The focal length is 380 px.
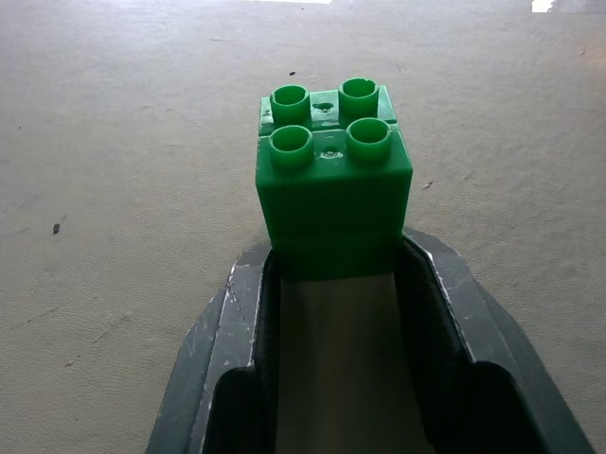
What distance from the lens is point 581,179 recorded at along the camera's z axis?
0.388 ft

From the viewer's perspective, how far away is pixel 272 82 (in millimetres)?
167

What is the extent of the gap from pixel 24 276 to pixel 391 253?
0.104 m

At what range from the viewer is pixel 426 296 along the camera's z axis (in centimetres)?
7.1

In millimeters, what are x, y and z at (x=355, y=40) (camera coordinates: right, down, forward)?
(27, -96, 188)

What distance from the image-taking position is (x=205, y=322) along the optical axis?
65mm

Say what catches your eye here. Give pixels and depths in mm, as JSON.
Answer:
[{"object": "green cube", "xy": [331, 183], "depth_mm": 75}]

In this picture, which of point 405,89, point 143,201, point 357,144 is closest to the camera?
point 357,144

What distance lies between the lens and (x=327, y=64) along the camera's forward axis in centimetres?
17.4

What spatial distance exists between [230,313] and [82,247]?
72mm

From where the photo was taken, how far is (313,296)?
0.318 feet

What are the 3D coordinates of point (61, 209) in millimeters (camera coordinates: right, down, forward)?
(-81, -7, 124)

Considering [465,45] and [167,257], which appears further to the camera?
[465,45]

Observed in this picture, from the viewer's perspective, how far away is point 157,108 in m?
0.160

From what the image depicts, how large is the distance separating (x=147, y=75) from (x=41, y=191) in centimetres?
8.4

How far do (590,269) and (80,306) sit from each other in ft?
0.443

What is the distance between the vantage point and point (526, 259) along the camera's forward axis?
0.100 m

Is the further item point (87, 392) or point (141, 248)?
point (141, 248)
